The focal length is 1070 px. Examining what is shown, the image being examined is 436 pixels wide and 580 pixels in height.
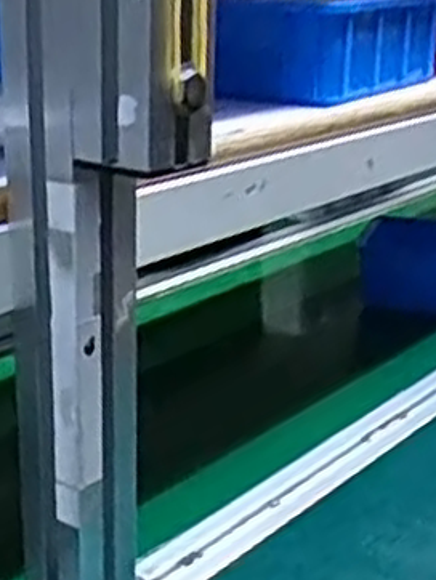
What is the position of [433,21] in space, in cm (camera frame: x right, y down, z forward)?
(15.8, -19.6, 80.9)

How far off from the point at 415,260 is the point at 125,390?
739mm

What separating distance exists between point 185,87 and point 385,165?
13.79 inches

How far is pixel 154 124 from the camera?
1.347ft

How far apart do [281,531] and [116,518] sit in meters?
0.156

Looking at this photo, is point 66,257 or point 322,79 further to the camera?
point 322,79

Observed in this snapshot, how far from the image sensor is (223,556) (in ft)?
1.999

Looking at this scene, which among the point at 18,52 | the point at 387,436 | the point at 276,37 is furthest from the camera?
the point at 387,436

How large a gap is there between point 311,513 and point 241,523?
4.5 centimetres

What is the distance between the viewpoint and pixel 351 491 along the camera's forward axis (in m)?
0.703

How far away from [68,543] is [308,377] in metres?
0.903

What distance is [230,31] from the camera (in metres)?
0.703

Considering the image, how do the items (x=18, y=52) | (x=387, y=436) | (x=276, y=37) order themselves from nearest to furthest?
1. (x=18, y=52)
2. (x=276, y=37)
3. (x=387, y=436)

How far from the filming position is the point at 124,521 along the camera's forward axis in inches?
20.53

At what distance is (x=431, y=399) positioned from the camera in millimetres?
835

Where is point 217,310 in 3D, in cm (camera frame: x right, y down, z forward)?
(-0.1, 2.6, 133.9)

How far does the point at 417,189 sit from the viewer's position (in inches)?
59.10

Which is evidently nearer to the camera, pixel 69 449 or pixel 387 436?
pixel 69 449

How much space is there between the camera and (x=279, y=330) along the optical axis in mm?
1363

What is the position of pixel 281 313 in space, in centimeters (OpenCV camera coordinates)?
(8.0, 3.0, 135.7)

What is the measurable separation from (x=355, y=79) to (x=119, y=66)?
0.334 m

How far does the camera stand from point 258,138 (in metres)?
0.612

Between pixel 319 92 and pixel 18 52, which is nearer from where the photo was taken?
pixel 18 52
